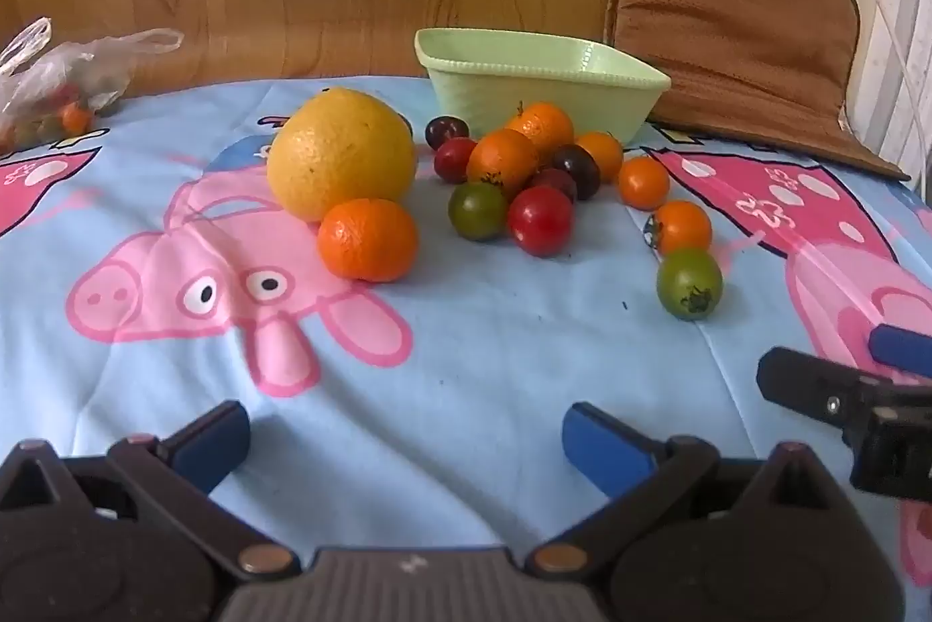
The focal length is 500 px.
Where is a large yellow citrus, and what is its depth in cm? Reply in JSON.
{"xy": [346, 145], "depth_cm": 19.1}
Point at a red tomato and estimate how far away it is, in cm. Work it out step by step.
Location: (540, 215)
Opposite edges: (534, 255), (545, 186)
Span in pixels = sqrt((545 - 534)^2 + (255 - 186)^2) = 70 px
Actual span: about 3.0 cm
Distance from the camera = focal length * actual span / span in pixels = 500 * 3.0 / 70 = 21.4 cm
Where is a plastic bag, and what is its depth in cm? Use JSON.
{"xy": [7, 111], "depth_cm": 32.3}
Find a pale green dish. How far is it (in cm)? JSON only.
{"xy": [480, 72], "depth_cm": 27.1}
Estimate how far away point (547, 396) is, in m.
0.159
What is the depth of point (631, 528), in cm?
6.4
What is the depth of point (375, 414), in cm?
15.3
